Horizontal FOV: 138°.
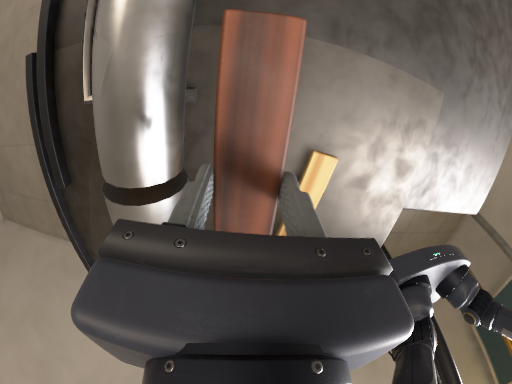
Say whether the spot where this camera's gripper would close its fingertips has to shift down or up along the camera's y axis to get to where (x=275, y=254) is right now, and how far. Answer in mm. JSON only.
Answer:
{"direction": "down", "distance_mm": 31}

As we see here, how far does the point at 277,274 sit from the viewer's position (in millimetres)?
63

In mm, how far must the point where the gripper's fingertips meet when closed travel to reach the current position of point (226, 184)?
20

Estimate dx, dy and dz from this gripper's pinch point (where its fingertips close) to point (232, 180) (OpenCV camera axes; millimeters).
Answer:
(-10, 2, -14)

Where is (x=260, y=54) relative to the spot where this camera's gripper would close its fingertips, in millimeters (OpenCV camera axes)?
(9, -70, -58)

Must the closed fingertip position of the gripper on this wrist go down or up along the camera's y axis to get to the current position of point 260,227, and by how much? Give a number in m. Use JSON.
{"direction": "down", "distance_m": 0.039}

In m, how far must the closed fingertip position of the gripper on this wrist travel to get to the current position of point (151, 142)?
0.106

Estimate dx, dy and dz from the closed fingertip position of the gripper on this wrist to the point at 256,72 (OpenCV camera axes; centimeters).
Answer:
(0.7, -6.0, -5.2)

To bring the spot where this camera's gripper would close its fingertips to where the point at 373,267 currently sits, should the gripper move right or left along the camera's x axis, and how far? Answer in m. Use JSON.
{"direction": "right", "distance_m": 0.051}

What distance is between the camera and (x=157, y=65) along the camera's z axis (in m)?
0.152

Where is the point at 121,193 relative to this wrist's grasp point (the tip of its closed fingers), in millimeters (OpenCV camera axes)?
(-156, 12, 58)

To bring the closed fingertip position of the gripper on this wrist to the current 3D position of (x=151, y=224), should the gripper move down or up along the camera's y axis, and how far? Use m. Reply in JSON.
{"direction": "down", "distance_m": 0.022}

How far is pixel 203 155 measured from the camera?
1.120 ft

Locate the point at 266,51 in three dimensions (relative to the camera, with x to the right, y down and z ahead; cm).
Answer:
(0.6, -8.2, 10.5)

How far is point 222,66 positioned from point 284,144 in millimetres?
63

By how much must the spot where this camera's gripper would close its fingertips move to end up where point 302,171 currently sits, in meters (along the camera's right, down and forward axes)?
(0.088, -0.026, 0.200)

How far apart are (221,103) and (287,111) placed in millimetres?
41

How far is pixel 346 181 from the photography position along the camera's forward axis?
1.235 ft

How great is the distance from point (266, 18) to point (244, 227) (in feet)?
0.498

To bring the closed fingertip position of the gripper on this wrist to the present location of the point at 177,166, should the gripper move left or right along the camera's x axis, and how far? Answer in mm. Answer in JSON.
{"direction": "left", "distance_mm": 84}
